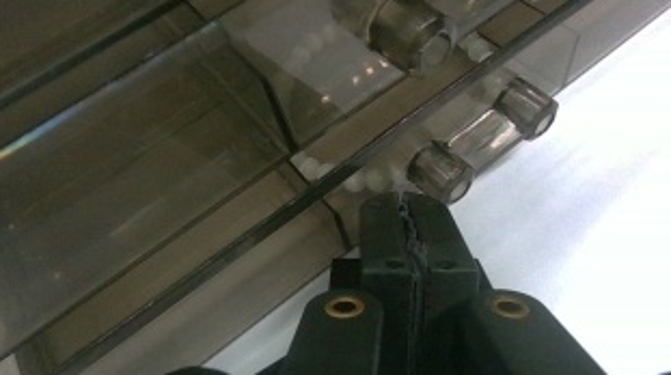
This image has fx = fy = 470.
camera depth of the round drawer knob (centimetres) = 8.9
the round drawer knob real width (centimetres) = 1.2
